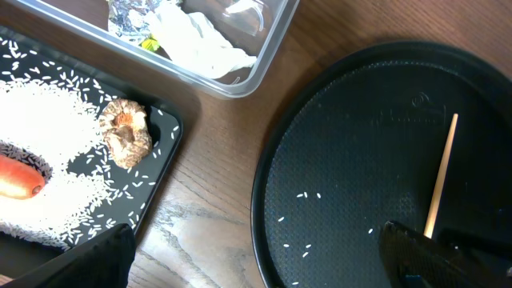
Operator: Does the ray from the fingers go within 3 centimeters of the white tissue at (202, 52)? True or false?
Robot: false
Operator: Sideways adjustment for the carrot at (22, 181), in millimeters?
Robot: Maybe 209 millimeters to the left.
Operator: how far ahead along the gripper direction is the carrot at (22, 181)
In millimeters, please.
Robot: 119 millimeters or so.
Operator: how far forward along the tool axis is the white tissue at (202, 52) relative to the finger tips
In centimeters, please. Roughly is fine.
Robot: 19 centimeters.
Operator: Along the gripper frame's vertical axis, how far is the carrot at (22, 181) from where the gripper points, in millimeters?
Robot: Go 57 millimeters down.
